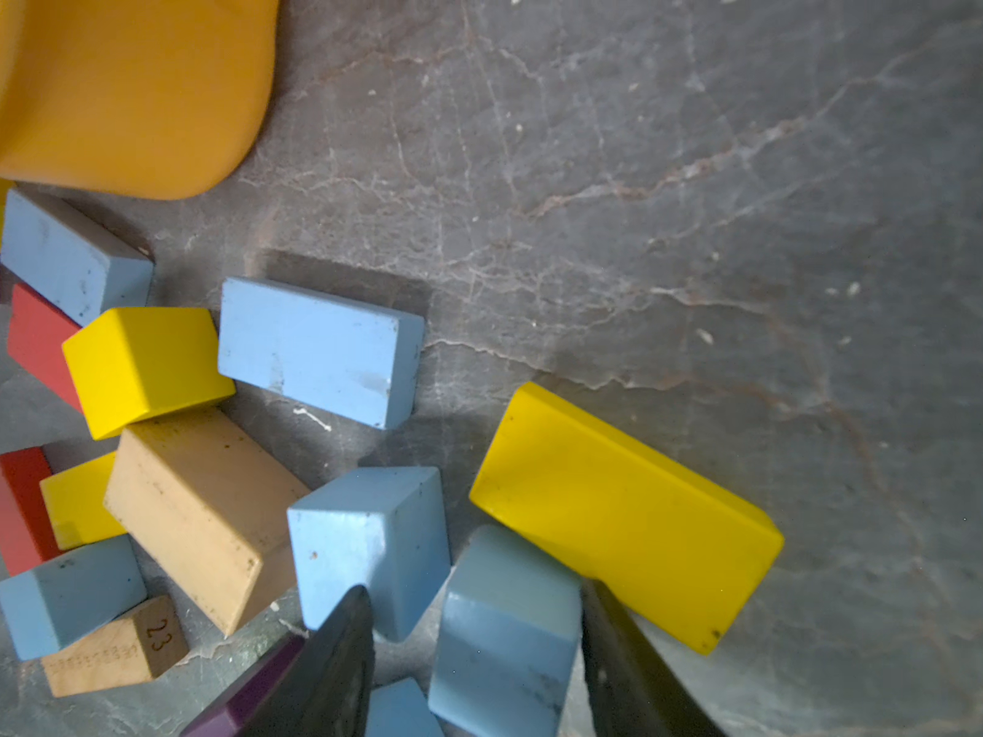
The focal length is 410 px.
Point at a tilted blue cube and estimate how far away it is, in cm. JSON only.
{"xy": [507, 637], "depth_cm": 8.6}
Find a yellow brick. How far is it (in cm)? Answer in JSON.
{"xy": [620, 510], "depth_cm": 9.0}
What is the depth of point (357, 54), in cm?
11.6
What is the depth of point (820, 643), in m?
0.093
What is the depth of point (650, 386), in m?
0.099
